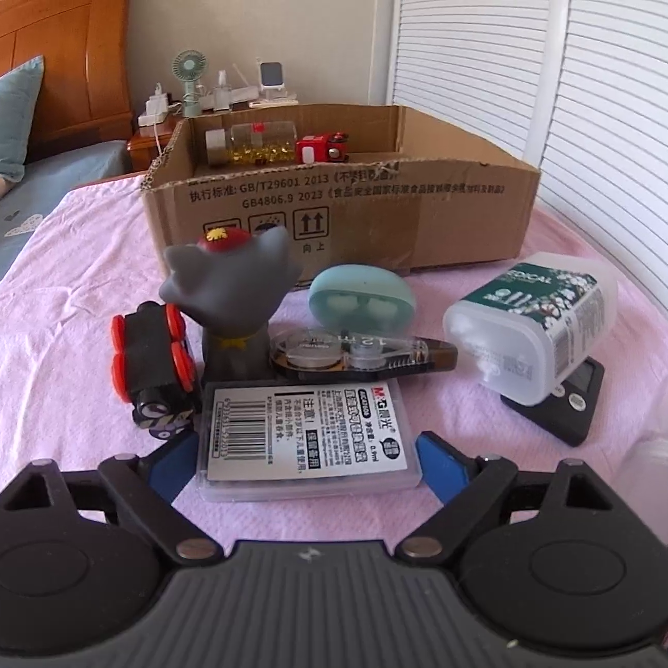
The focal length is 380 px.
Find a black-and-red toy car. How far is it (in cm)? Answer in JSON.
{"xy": [152, 369], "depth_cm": 12.8}
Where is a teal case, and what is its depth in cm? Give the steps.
Pixel: (354, 298)
Endpoints: (309, 294), (415, 305)
Size in the image = √((415 − 309)² + (305 − 294)²) = 107 px
Actual size ≈ 5.6 cm
Distance = focal length × actual size / size in the image = 380 × 5.6 / 107 = 19.9 cm
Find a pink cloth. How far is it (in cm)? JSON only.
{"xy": [26, 390], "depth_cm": 17.0}
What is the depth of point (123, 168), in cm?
76.5
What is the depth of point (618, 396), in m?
0.17
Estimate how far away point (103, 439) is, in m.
0.15
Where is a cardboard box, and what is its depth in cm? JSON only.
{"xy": [426, 193], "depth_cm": 20.0}
